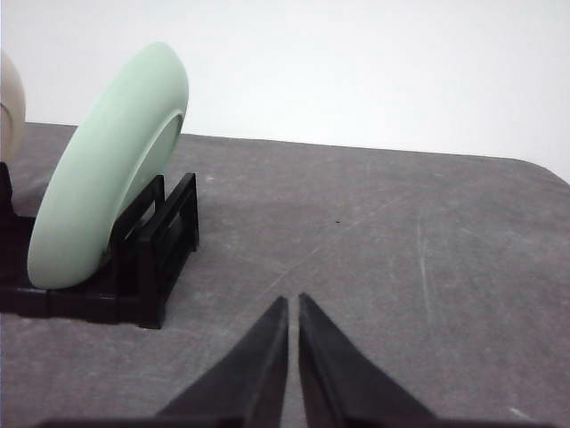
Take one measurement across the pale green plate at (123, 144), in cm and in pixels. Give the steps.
Actual size ≈ 17.4 cm
Edges: (32, 281), (179, 60)
Size in the image = √((179 − 32)² + (281 − 60)²) = 265 px
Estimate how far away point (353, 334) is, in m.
0.31
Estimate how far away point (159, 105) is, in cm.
25.7
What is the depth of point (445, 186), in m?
0.59
